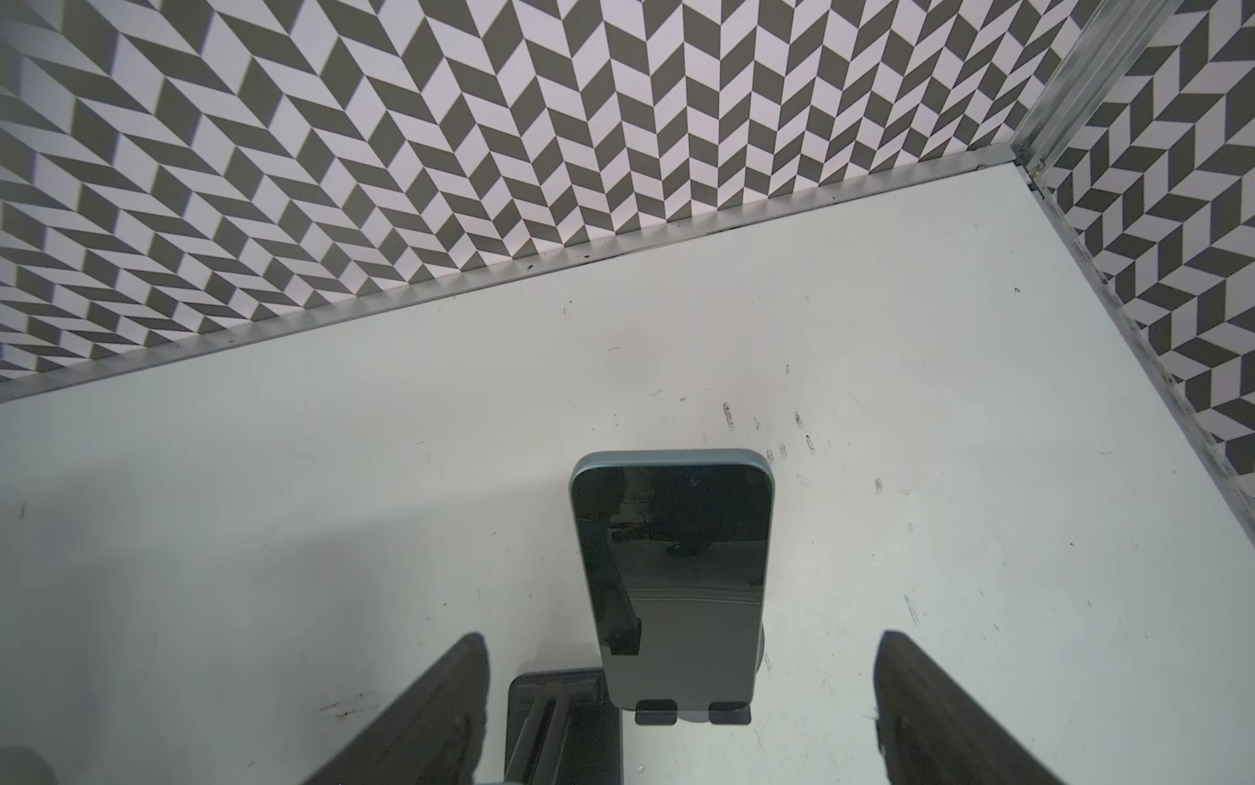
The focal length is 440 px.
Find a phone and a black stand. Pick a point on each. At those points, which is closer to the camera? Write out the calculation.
Phone: pixel (673, 511), depth ~ 15.1 cm
Black stand: pixel (564, 721), depth ~ 25.4 cm
Compare the depths: 15.1 < 25.4
Closer: phone
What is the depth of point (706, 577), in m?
0.167
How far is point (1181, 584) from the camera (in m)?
0.265
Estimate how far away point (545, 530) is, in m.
0.315
